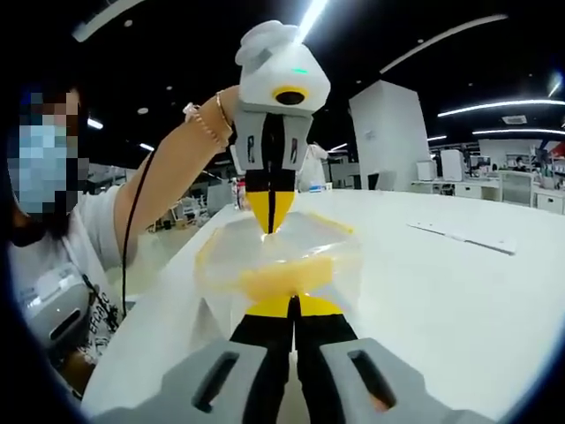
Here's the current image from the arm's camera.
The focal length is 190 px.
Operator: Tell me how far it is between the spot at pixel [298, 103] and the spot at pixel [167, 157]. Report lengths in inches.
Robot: 7.4 inches
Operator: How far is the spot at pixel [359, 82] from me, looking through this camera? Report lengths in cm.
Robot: 263.7 centimetres
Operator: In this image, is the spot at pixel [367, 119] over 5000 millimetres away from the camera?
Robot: no
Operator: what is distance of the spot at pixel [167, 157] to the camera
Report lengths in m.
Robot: 0.202 metres
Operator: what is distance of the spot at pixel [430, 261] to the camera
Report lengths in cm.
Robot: 22.4 centimetres
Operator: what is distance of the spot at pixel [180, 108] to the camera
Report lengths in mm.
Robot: 3077 millimetres
